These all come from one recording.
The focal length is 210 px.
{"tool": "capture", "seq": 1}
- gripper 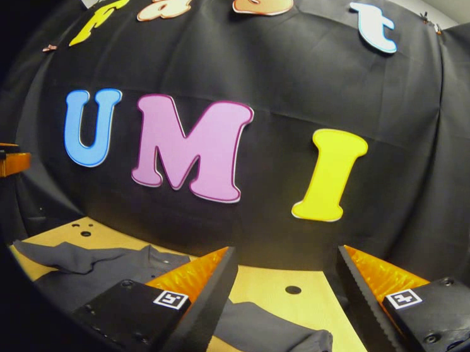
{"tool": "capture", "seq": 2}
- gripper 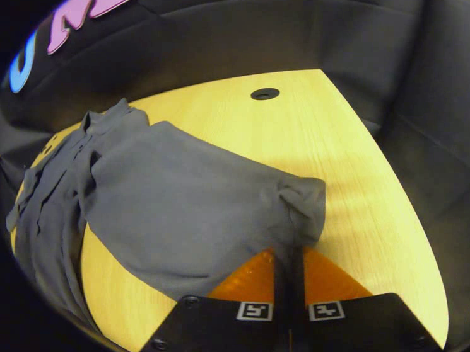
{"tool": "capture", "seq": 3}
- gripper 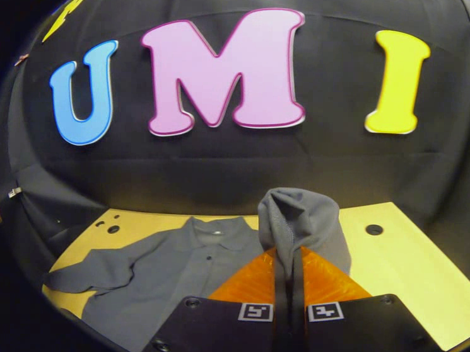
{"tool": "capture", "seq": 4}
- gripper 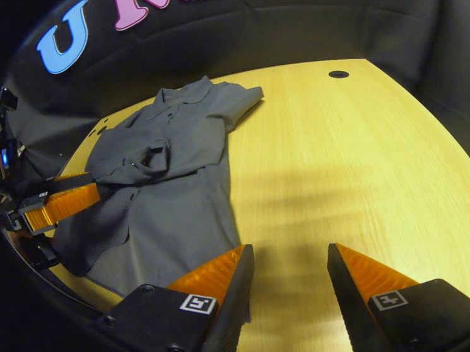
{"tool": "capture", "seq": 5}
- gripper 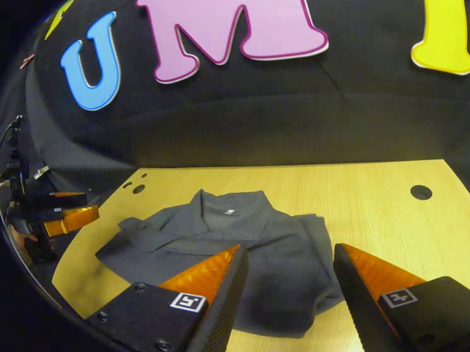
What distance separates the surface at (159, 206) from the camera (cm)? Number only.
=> 54.7
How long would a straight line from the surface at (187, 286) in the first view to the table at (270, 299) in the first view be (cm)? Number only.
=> 55.2
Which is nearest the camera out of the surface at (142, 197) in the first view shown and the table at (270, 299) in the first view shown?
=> table at (270, 299) in the first view shown
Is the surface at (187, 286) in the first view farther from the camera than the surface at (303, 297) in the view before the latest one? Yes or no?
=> No.
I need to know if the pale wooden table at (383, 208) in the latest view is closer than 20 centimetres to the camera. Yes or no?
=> No.
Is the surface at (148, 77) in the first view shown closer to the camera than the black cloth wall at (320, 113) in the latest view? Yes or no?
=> No.
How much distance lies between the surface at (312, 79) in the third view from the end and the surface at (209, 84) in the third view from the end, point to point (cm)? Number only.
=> 21.4
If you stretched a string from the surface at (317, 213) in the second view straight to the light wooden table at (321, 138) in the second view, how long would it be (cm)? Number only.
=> 10.9
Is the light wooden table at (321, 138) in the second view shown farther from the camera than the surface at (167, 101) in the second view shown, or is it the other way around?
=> surface at (167, 101) in the second view shown
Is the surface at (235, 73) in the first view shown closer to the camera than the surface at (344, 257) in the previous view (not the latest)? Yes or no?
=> No.
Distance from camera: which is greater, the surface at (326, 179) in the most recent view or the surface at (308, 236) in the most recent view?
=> surface at (326, 179) in the most recent view
